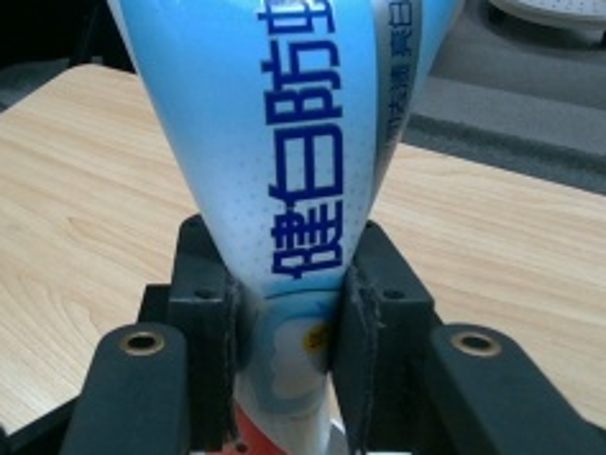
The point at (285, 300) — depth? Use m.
0.085 m.
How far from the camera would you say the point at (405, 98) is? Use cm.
7.7 cm.
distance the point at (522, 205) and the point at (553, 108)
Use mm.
1253 mm.
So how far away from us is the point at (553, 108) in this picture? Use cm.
150.3 cm.
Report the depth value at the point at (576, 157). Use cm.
137.7 cm.
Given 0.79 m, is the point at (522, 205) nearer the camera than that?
Yes.
